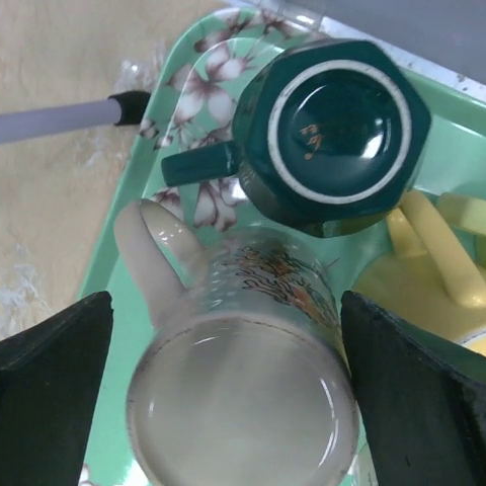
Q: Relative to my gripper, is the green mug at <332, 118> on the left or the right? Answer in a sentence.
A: From the hand's current position, the green mug at <332, 118> is to the right.
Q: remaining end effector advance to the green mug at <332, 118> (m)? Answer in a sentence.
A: Depth-wise, along the approach, the green mug at <332, 118> lies in front of the fingers by 0.047 metres.
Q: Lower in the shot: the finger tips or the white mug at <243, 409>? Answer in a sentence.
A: The white mug at <243, 409> is lower in the shot.
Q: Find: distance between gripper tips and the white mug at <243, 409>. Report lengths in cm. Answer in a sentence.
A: The white mug at <243, 409> is located 3.4 centimetres from the end effector's fingertips.
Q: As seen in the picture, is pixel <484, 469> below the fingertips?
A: Yes.
